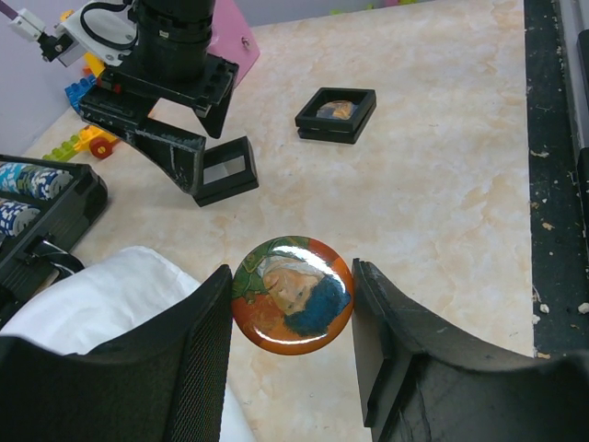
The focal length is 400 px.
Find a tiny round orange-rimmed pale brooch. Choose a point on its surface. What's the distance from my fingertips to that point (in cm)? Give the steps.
Where the fingertips would meet: at (298, 272), depth ≈ 14.9 cm
Tiny round orange-rimmed pale brooch: at (293, 284), depth ≈ 13.4 cm
Forward = object depth - fingertip depth = 13.4 - 14.9 = -1.5 cm
Right of the fingertips ≈ -0.2 cm
Down from the fingertips ≈ 0.2 cm
Distance = sqrt(forward^2 + right^2 + down^2) = sqrt((-1.5)^2 + (-0.2)^2 + 0.2^2) = 1.5 cm
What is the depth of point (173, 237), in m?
0.409
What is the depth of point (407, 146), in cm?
39.8
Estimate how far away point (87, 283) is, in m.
0.312
